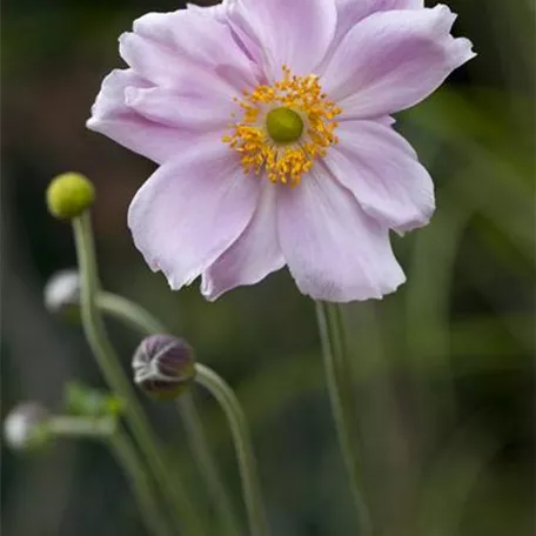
need distance the purple-tinged bud near (163,366) to the green flower center near (285,125)
Options: 2 inches | 1 inch
Answer:
2 inches
How far back from the lens is the green flower center?
Options: 7 inches | 12 inches
Answer:
12 inches
Could you work out the distance between the small white bud near (64,294) and the pale pink petal near (192,210)?
Options: 1 inch | 5 inches | 2 inches | 3 inches
Answer:
2 inches
